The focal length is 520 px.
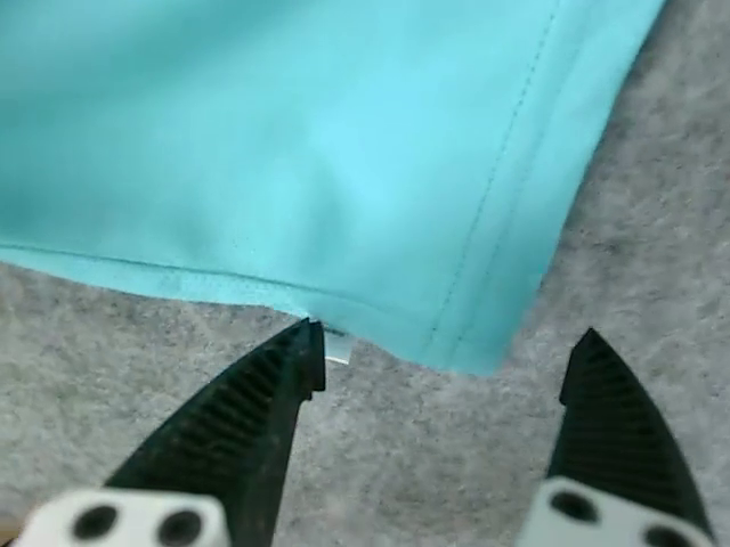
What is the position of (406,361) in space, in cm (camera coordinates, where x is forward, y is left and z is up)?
(16.1, -1.5, -3.0)

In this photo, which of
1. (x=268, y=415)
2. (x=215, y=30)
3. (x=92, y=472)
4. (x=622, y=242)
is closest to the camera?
(x=268, y=415)

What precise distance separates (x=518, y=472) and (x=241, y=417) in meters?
0.122

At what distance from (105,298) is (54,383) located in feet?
0.134

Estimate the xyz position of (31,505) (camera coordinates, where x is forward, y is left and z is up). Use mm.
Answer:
(197, 125, -91)

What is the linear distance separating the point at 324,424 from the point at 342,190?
0.084 m

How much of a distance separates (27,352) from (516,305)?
152 mm

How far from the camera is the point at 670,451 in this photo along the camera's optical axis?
0.087m

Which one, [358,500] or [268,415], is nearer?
[268,415]

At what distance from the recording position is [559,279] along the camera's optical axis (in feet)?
0.481

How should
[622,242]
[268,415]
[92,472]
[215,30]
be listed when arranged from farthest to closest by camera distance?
[92,472], [622,242], [215,30], [268,415]

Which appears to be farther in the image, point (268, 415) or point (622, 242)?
point (622, 242)

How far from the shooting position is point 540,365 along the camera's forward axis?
0.526 feet

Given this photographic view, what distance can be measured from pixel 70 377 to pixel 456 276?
12.9 cm

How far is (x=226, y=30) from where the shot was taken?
4.69 inches

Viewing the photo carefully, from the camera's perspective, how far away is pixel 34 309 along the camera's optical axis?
159 mm

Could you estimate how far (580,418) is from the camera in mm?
96

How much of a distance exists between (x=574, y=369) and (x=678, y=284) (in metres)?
0.059

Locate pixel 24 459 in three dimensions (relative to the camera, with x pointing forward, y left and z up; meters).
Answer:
(0.187, 0.120, -0.070)

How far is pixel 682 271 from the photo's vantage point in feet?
0.475

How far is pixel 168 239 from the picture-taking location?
0.448 ft

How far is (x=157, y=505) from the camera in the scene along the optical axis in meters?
0.075

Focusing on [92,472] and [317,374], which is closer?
[317,374]
